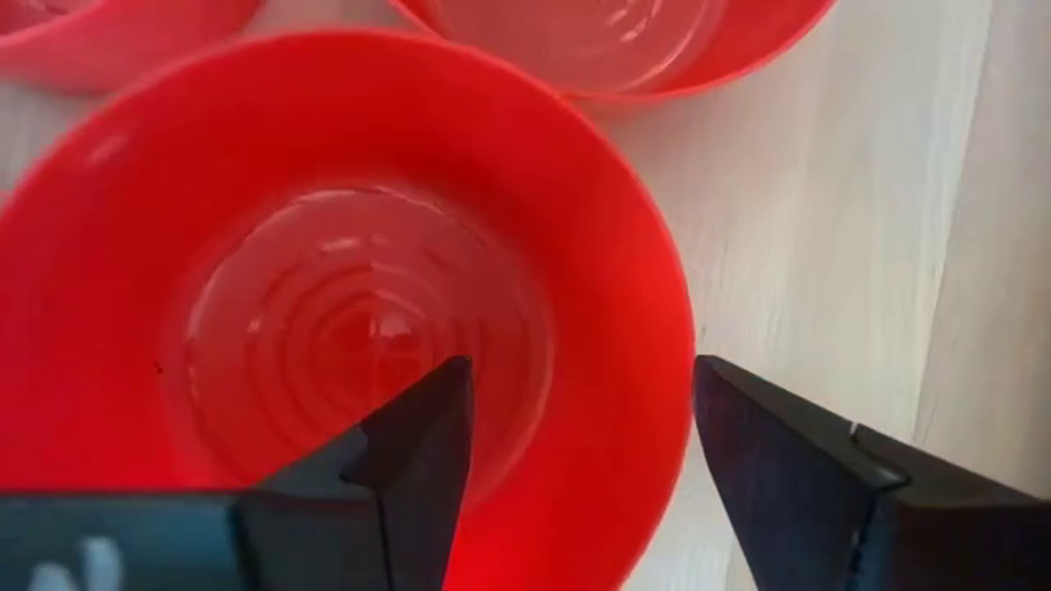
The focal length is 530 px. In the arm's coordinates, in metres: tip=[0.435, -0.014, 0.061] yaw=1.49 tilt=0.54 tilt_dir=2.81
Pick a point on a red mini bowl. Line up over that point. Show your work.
Red mini bowl: pixel (78, 50)
Spot straight below the gripper: (542, 383)
Error right in the picture ≈ -0.121 m
Error up in the picture ≈ 0.082 m
Picture right, in the arm's axes = (cos(yaw), sin(yaw)) = (cos(1.49), sin(1.49)) = (0.081, 0.997)
Picture up, in the arm's axes = (-sin(yaw), cos(yaw)) = (-0.997, 0.081)
Move = error right * picture right + error up * picture up = -0.121 * (0.081, 0.997) + 0.082 * (-0.997, 0.081) = (-0.092, -0.114) m
Target = tip + move = (0.435, -0.014) + (-0.092, -0.114) = (0.343, -0.128) m
Distance to move = sqrt((-0.092)^2 + (-0.114)^2) = 0.146 m
Lined up already (within 0.02 m)? 0.146 >= 0.02, so no
